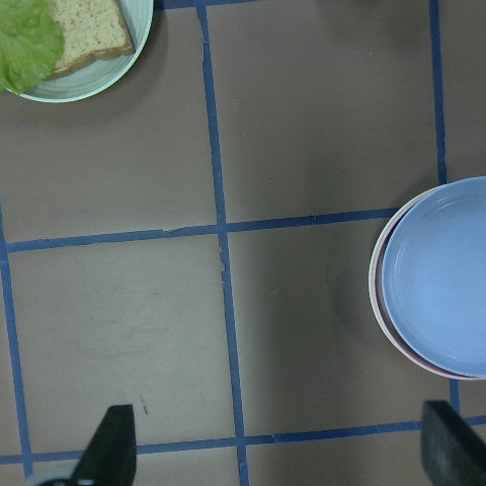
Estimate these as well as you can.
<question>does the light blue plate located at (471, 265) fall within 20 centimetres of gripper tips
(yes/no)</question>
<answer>No.</answer>
